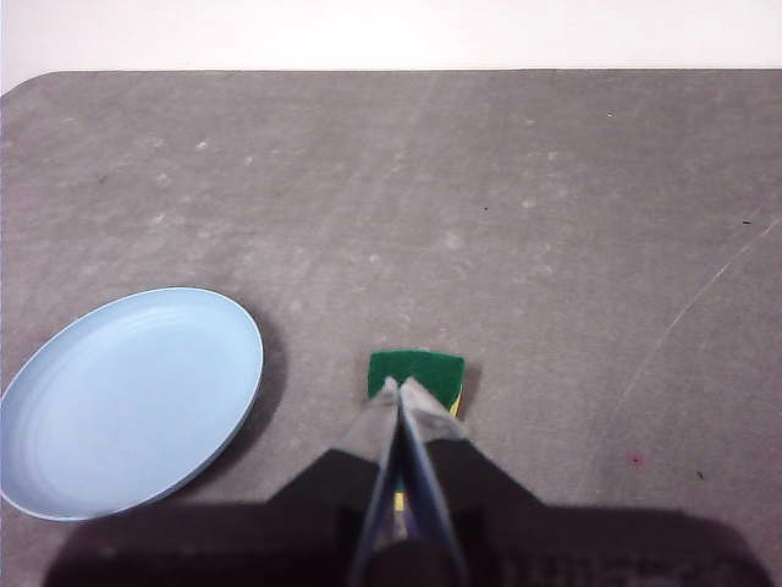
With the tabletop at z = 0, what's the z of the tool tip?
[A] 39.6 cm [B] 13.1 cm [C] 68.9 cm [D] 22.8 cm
[D] 22.8 cm
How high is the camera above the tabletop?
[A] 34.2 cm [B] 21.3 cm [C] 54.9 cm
[A] 34.2 cm
